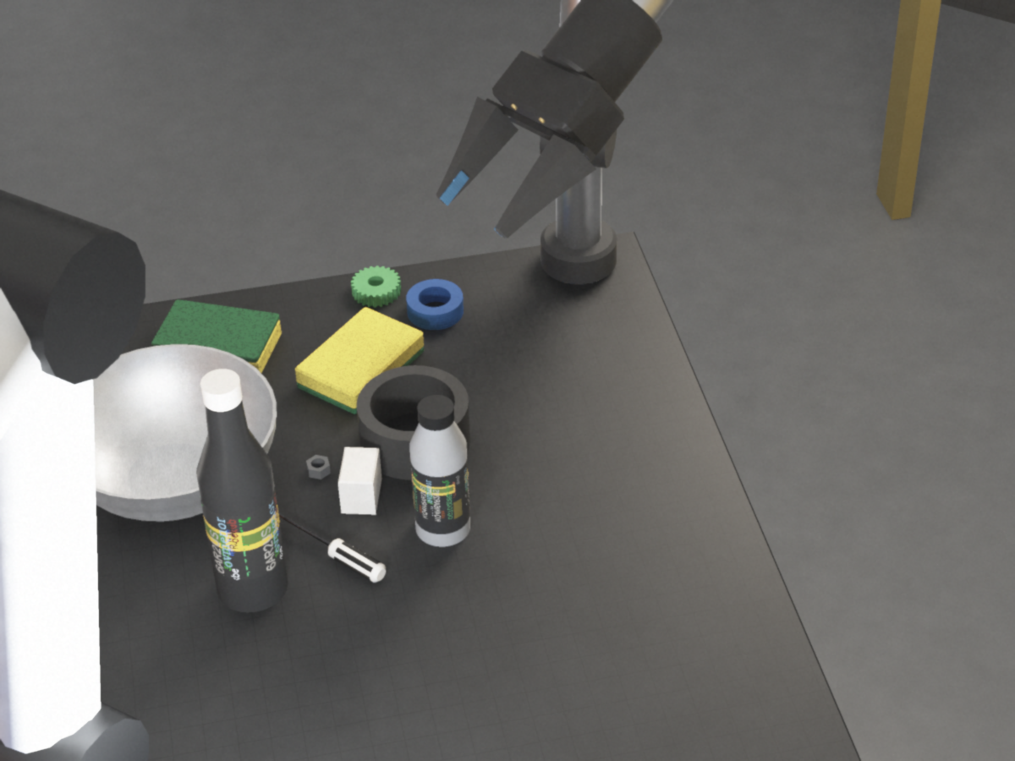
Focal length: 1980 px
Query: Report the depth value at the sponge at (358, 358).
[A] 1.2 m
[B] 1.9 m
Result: B
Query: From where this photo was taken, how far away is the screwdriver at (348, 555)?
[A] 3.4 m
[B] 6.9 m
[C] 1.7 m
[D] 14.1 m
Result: C
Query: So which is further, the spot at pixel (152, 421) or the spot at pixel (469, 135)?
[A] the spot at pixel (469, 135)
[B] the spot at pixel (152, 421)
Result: B
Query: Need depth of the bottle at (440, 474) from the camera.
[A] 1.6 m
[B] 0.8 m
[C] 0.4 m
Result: A
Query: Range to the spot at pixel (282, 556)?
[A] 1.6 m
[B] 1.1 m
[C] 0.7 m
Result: A
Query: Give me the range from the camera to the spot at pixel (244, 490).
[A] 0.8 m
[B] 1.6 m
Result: B
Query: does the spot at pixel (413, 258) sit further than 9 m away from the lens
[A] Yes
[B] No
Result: B
